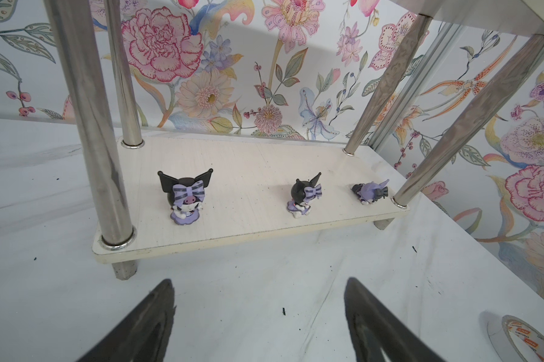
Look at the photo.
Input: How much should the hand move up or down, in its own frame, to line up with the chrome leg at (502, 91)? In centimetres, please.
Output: up 5.6
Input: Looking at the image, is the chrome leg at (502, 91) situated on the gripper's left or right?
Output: right
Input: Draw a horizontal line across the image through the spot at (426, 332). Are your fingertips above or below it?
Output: above
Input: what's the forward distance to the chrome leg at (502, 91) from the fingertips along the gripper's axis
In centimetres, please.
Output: 22.5
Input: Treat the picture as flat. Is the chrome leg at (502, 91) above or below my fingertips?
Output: above
